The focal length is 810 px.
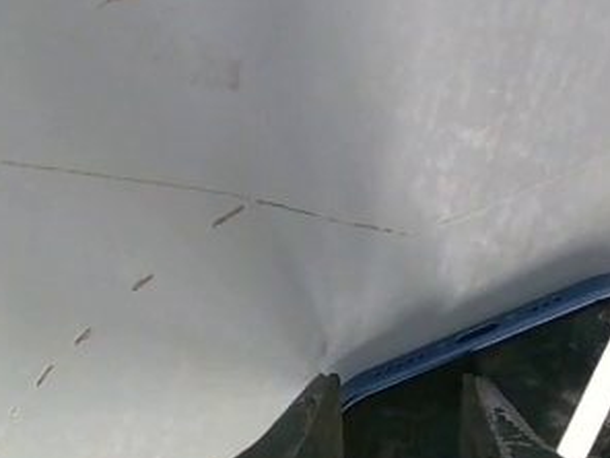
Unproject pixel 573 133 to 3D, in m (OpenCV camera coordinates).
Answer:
(0.046, -0.017, 0.136)

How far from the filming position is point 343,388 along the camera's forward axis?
0.508 ft

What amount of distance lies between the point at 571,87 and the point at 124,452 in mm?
108

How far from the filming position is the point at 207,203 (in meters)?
0.138

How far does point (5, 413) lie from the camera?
153 millimetres

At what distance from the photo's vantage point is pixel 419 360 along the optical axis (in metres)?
0.151

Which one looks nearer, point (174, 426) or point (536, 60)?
point (536, 60)

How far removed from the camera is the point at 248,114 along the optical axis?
131mm

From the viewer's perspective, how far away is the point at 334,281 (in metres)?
0.146

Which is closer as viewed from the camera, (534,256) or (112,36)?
(112,36)

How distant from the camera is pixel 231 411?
15.7cm

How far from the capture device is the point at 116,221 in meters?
0.138

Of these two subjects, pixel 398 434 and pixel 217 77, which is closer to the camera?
pixel 217 77

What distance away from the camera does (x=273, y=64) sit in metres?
0.128

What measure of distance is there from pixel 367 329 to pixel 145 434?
0.157 feet

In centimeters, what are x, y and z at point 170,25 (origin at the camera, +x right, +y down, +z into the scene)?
(-1.9, -3.0, 12.5)

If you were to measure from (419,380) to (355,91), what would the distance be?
55 millimetres

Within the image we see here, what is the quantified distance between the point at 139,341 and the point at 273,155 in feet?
0.140

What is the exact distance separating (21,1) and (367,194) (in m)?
0.059

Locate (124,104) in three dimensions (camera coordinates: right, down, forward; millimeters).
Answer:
(-27, -19, 130)

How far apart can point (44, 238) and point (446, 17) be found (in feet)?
0.243
